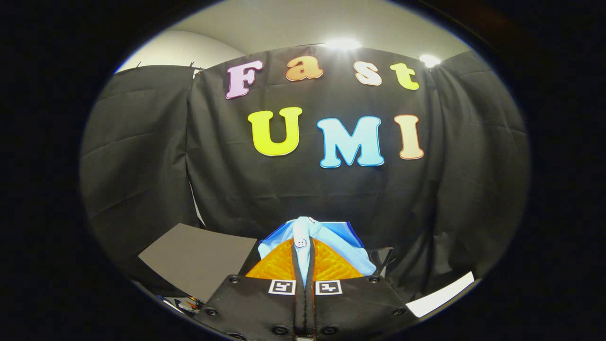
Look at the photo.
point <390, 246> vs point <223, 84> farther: Point <390, 246>.
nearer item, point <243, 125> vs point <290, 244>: Point <290, 244>.
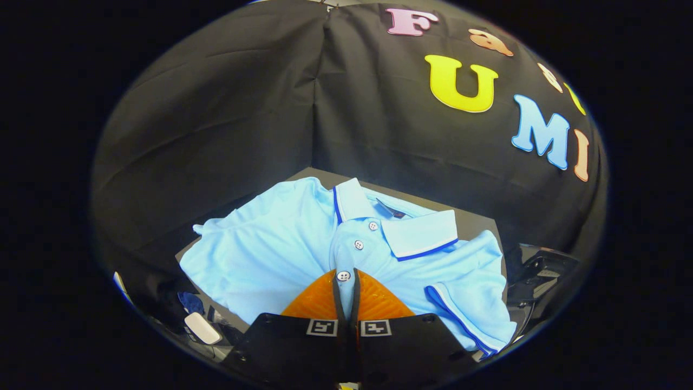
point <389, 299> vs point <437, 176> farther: Point <437, 176>.
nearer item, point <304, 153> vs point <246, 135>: Point <246, 135>.
